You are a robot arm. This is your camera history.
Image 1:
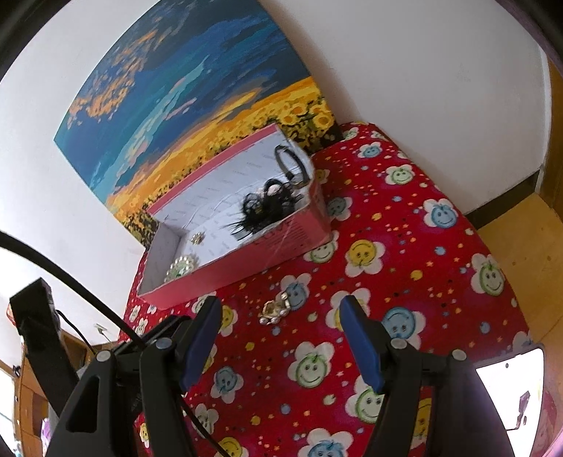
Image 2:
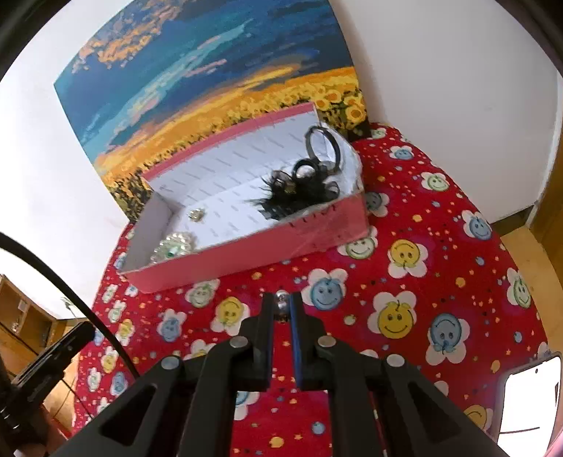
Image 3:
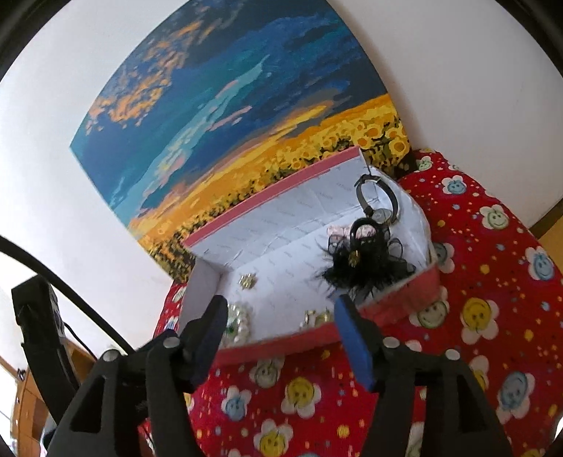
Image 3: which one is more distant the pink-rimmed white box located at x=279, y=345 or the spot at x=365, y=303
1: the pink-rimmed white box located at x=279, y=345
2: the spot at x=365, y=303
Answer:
1
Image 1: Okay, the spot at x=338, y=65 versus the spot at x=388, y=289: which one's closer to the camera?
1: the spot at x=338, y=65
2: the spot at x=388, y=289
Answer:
2
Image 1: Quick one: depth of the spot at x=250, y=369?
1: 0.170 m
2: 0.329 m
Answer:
1
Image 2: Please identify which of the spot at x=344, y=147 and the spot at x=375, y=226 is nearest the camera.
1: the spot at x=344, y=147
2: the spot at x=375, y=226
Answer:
2
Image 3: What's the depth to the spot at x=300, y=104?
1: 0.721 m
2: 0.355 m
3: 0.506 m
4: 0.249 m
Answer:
4
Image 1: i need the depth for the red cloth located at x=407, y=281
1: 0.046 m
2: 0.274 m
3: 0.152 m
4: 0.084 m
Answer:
3
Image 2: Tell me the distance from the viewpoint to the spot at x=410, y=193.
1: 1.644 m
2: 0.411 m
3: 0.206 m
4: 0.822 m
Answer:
3
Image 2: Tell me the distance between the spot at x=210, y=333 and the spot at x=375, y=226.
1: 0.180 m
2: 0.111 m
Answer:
1
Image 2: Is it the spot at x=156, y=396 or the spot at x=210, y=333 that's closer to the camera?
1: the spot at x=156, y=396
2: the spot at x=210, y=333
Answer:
1
